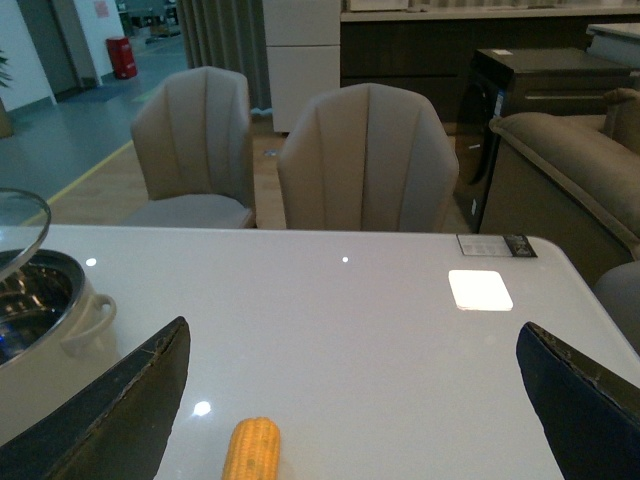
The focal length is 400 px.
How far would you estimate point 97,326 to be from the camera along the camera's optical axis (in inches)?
16.54

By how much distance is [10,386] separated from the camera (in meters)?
0.359

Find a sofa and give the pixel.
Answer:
(560, 169)

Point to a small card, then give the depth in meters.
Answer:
(498,246), 0.781 meters

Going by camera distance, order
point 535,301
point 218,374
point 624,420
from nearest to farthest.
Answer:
1. point 624,420
2. point 218,374
3. point 535,301

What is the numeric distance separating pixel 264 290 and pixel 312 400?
9.35 inches

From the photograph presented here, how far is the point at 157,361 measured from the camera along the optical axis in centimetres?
8.2

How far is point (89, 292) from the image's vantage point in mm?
457

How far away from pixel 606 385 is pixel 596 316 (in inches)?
26.25

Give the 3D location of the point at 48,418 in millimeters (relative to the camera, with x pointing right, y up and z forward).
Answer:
(-46, -29, 66)

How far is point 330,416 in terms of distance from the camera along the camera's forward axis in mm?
471

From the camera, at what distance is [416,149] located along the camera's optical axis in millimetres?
1007

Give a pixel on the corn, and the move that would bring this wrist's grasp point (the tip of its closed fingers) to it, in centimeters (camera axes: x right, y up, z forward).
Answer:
(252, 451), offset (-7.2, -17.4, 27.6)

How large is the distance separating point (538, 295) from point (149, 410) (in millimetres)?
709

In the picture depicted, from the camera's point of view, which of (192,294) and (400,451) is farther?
(192,294)

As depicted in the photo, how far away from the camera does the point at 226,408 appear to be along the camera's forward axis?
18.84 inches

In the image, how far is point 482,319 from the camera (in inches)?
24.28

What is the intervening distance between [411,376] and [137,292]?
0.464 m

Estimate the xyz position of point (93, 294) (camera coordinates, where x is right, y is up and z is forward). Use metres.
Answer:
(-0.264, -0.058, 0.461)

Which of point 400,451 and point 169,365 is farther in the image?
point 400,451
